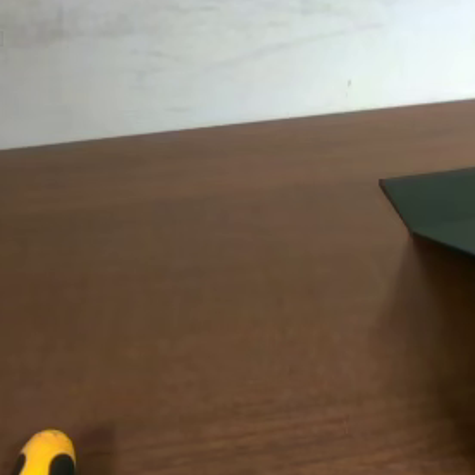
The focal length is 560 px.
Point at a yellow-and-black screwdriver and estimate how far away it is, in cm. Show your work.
Position in the image: (43, 467)
Edges: (18, 465), (74, 465)
Apparent span = 74 − 18 = 56 px
Actual span ≈ 2.4 cm
Distance = focal length × actual span / apparent span = 560 × 2.4 / 56 = 24.0 cm
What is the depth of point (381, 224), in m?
0.436
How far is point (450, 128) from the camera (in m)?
0.582
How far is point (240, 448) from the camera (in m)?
0.277
